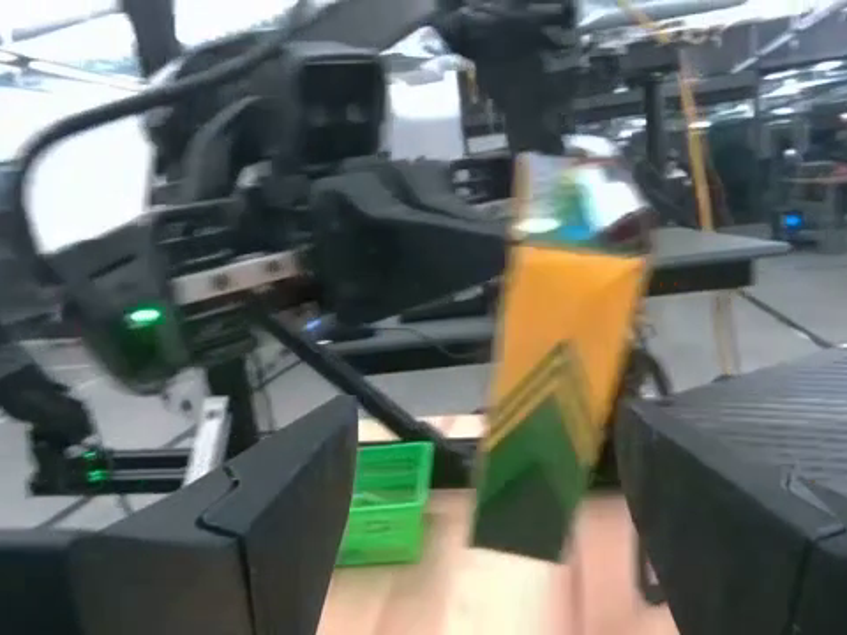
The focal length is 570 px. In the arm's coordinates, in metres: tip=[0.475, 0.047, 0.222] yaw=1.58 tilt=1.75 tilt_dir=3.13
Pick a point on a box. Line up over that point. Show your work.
Box: pixel (563, 388)
Spot straight below the gripper: below the image
Offset right in the image ≈ 0.018 m
Offset up in the image ≈ 0.025 m
Image right, in the arm's axes = (cos(yaw), sin(yaw)) = (cos(1.58), sin(1.58)) = (-0.009, 1.000)
Image up, in the arm's axes = (-sin(yaw), cos(yaw)) = (-1.000, -0.009)
Move = offset right × image right + offset up × image up = 0.018 × (-0.009, 1.000) + 0.025 × (-1.000, -0.009) = (-0.025, 0.018) m
Goal = tip + move = (0.475, 0.047) + (-0.025, 0.018) = (0.450, 0.065) m
Length of the move = √((-0.025)² + 0.018²) = 0.031 m
Already lined up (within 0.02 m)? 0.031 ≥ 0.02, so no
